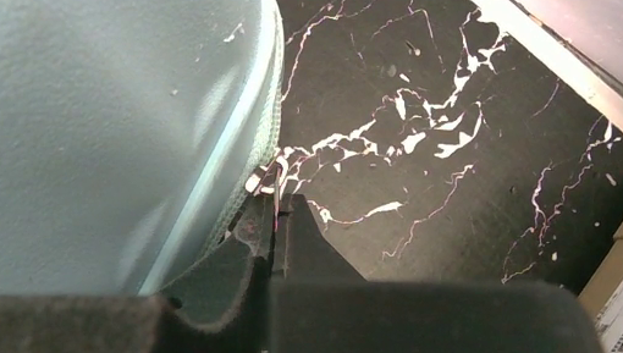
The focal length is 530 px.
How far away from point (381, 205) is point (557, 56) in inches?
5.33

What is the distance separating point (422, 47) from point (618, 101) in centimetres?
11.7

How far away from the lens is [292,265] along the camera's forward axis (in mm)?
92

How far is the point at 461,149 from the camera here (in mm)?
281

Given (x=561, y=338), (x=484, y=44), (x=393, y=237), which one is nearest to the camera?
(x=561, y=338)

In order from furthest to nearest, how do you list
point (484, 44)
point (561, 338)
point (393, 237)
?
point (484, 44)
point (393, 237)
point (561, 338)

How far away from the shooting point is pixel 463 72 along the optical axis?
288 millimetres

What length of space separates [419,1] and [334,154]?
10.2 centimetres

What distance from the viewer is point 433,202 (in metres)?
0.275

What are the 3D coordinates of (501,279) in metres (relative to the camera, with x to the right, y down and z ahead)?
(0.096, 0.051, 0.271)

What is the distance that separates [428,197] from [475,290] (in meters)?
0.246

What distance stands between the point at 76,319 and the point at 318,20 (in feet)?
0.892

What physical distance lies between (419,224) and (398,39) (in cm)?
10.1

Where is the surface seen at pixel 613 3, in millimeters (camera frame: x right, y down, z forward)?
(159, -91, 272)

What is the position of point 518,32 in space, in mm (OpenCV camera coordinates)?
(118, -82, 296)

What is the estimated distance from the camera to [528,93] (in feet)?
0.949

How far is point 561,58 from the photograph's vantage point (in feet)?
0.976

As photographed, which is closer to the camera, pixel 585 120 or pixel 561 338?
pixel 561 338

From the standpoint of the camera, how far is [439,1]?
0.967 ft

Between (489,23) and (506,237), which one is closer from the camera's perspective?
(506,237)

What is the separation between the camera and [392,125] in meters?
0.280

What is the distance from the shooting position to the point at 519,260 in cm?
27.4

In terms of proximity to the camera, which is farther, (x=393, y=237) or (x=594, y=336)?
(x=393, y=237)
